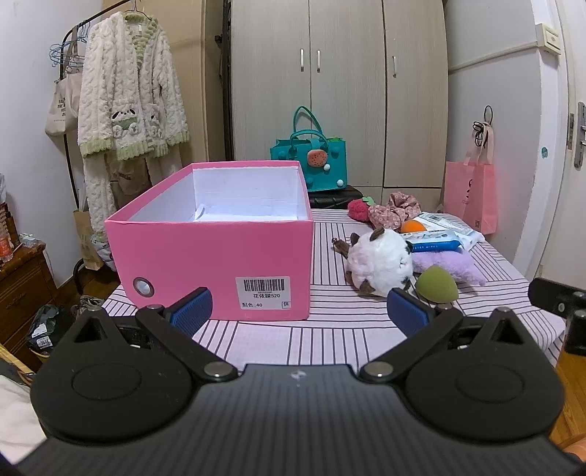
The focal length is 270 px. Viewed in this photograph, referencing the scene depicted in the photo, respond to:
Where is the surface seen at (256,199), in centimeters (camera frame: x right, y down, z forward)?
(-7.4, -5.1, 51.0)

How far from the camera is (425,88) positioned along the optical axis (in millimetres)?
1102

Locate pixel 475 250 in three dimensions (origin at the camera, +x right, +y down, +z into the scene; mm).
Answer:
(310, 42, 401)

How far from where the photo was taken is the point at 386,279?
0.278 m

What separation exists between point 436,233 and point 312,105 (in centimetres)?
95.6

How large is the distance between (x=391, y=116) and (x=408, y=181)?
0.334 meters

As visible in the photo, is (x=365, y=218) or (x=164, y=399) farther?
(x=365, y=218)

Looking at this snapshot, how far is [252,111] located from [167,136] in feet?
1.324

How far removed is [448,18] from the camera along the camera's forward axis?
97.0cm

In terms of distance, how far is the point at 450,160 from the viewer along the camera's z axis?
3.987 ft

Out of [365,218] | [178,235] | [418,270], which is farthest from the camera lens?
[365,218]

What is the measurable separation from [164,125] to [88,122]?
42.9cm

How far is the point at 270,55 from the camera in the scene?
1041 millimetres

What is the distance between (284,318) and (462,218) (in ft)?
3.317

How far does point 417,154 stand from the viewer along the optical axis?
1229 millimetres

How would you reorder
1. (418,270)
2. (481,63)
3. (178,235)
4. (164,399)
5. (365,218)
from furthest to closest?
(481,63) → (365,218) → (418,270) → (178,235) → (164,399)

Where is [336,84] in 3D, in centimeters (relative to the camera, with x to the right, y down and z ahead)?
(17.9, -63.2, 110.1)

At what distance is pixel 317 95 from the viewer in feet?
3.671

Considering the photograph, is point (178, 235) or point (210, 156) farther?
point (210, 156)

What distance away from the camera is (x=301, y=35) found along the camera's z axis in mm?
1007

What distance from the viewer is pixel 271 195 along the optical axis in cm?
50.8

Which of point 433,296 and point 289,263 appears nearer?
point 289,263

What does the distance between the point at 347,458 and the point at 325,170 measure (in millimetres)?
1080
